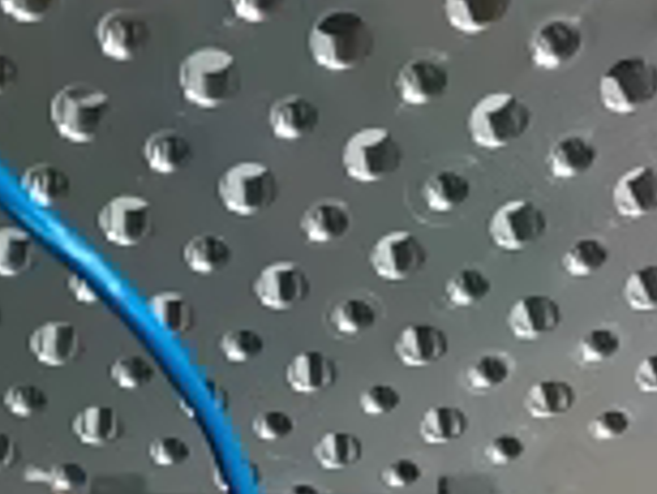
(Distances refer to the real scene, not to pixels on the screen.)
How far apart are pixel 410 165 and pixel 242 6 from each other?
3.7 cm

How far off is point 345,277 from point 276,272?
12 mm

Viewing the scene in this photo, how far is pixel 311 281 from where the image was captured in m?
0.22

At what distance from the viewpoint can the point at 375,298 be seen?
21.9 cm

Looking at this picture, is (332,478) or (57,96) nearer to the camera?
(57,96)

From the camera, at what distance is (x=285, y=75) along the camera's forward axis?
19.4 cm

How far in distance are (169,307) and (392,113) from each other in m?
0.05

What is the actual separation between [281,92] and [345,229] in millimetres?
27

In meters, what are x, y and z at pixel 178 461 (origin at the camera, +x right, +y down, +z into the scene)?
(-0.028, 0.040, 0.237)

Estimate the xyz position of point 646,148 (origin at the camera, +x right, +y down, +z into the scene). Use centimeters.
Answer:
(5.0, -1.5, 20.7)

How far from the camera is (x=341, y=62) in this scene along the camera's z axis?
0.639 ft

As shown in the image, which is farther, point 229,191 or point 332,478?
point 332,478

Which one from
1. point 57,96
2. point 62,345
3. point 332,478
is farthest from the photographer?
point 332,478

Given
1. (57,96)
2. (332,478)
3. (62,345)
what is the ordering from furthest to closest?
(332,478) > (62,345) > (57,96)

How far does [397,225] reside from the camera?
0.21 m

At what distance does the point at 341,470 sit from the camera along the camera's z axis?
0.24 metres

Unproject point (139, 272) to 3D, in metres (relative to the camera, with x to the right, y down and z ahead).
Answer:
(-0.031, 0.004, 0.212)

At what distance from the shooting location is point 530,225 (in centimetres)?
21.8

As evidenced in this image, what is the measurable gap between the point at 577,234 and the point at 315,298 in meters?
0.04

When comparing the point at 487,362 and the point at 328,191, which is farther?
the point at 487,362

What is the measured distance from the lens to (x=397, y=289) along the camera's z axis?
0.22 meters

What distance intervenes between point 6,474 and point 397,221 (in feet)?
0.29

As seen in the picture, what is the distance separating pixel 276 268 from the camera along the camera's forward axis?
21.7 cm
